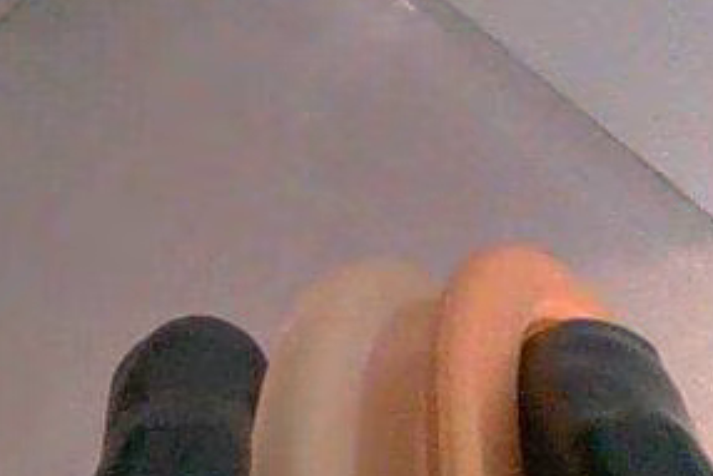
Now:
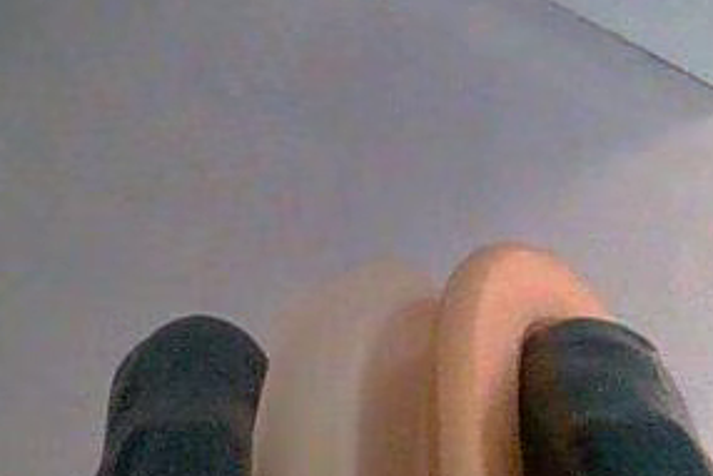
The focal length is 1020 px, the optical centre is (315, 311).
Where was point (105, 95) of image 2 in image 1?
[139, 105]
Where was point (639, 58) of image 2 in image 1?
[649, 177]
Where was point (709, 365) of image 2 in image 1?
out of view
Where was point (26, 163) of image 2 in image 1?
[50, 151]
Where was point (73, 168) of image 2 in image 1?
[93, 165]
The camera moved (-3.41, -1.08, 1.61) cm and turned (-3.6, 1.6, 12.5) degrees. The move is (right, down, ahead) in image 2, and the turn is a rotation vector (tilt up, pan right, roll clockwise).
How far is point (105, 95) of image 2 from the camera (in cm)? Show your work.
Same point in image 1: (139, 105)
Lens distortion: small
Without the rotation = (139, 105) rotated by (3.6, -1.6, -12.5) degrees = (59, 84)
Disparity in x = 59 - 105 = -46 px
Pixels from centre = 59 - 315 = -256 px
Depth = (focal length * move right - pixels from centre * move ahead) / disparity = (1020 * (-3.41) - (-256) * 1.61) / (-46) = (-3478.2 - (-412.16)) / (-46) = -3066.04 / (-46) = 66.7 cm
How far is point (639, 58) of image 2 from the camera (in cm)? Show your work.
Same point in image 1: (649, 177)
Lens distortion: small
Without the rotation = (649, 177) rotated by (3.6, -1.6, -12.5) degrees = (578, 46)
Disparity in x = 578 - 639 = -61 px
Pixels from centre = 578 - 315 = 263 px
Depth = (focal length * move right - pixels from centre * move ahead) / disparity = (1020 * (-3.41) - 263 * 1.61) / (-61) = (-3478.2 - 423.43) / (-61) = -3901.63 / (-61) = 64.0 cm
